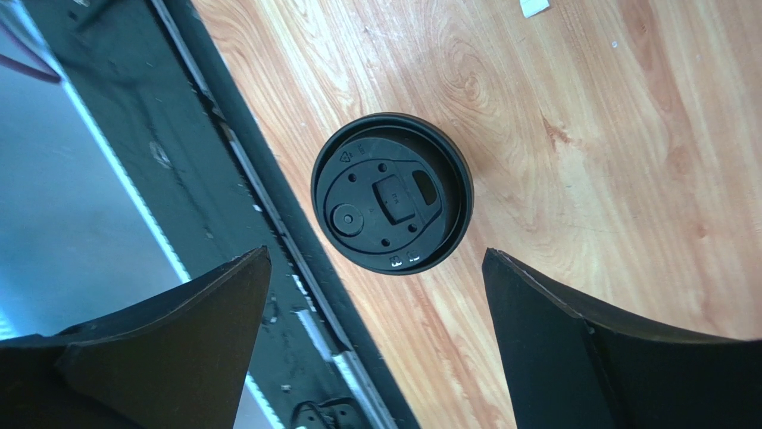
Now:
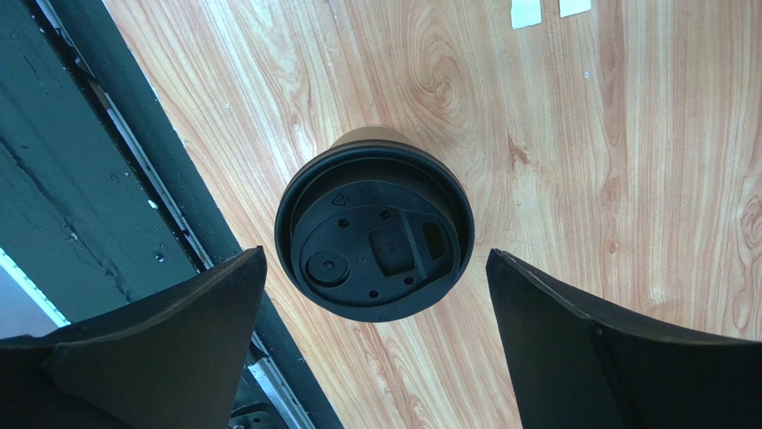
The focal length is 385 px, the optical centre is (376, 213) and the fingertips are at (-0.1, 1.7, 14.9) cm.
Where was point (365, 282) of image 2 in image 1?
[377, 231]
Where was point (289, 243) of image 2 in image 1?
[316, 200]
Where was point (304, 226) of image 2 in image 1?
[323, 183]
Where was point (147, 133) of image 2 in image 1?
[256, 156]
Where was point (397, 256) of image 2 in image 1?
[400, 207]
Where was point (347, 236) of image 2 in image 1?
[357, 189]
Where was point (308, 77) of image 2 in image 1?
[358, 92]
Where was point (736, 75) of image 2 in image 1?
out of view
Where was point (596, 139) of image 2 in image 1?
[643, 107]
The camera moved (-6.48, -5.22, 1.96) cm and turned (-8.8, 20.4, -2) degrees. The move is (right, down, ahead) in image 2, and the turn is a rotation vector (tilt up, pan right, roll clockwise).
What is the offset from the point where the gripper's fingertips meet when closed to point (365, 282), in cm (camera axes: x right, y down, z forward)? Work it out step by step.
Same point in image 1: (377, 231)
Lens distortion: small
Without the rotation = (377, 231) rotated by (8.8, -20.4, 2) degrees = (234, 168)
Parallax in x = 234 - 365 = -131 px
Pixels from centre = 234 - 376 = -142 px
Depth = (focal length * move right - pixels from centre * move ahead) / parallax = (385 * (-6.48) - (-142) * 1.96) / (-131) = (-2494.8 - (-278.32)) / (-131) = -2216.48 / (-131) = 16.9 cm
Right of the camera = (x - centre x) * depth / focal length = (365 - 376) * 16.9 / 385 = -0.5 cm
Down from the camera = (y - centre y) * depth / focal length = (282 - 213) * 16.9 / 385 = 3.0 cm
From the fingertips = (right, down, depth) - fingertips = (-0.5, 3.0, 16.9) - (-0.1, 1.7, 14.9) = (-0.4, 1.3, 2.0) cm
Between the fingers? no
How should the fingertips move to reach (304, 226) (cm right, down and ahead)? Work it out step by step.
Same point in image 1: (323, 183)
Lens distortion: small
Without the rotation = (323, 183) rotated by (8.8, -20.4, 2) degrees = (168, 109)
Parallax in x = 168 - 304 = -136 px
Pixels from centre = 168 - 376 = -208 px
Depth = (focal length * move right - pixels from centre * move ahead) / parallax = (385 * (-6.48) - (-208) * 1.96) / (-136) = (-2494.8 - (-407.68)) / (-136) = -2087.12 / (-136) = 15.3 cm
Right of the camera = (x - centre x) * depth / focal length = (304 - 376) * 15.3 / 385 = -2.9 cm
Down from the camera = (y - centre y) * depth / focal length = (226 - 213) * 15.3 / 385 = 0.5 cm
From the fingertips = (right, down, depth) - fingertips = (-2.9, 0.5, 15.3) - (-0.1, 1.7, 14.9) = (-2.8, -1.2, 0.4) cm
Between the fingers? maybe
